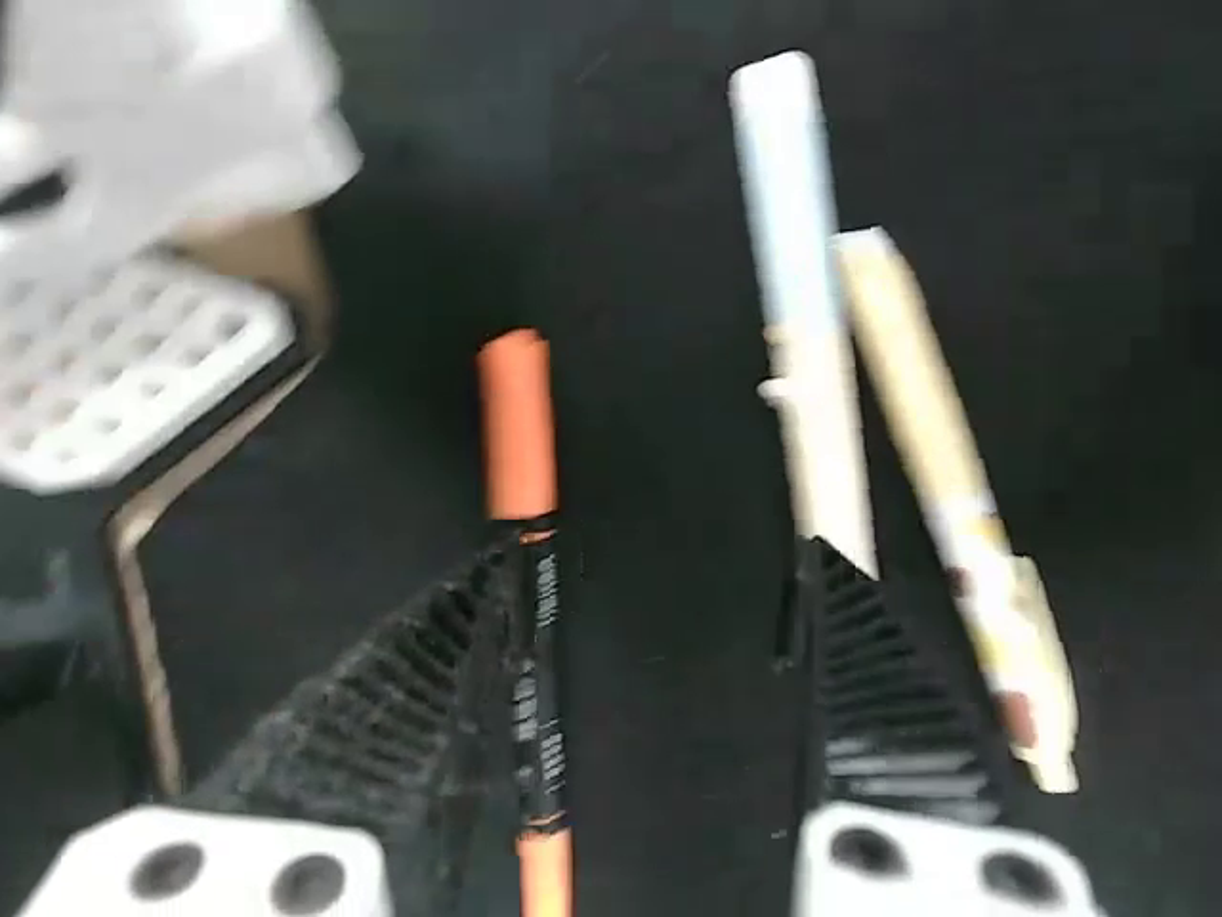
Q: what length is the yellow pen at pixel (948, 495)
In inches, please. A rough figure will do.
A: 6in.
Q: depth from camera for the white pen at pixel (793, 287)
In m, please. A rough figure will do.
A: 0.21m.
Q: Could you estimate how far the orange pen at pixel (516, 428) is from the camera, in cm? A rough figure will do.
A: 20cm.
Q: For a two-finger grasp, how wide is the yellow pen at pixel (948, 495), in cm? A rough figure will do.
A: 2cm.
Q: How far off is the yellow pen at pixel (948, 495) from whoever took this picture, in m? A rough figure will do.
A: 0.21m.
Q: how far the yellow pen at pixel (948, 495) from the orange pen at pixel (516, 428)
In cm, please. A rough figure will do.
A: 11cm.
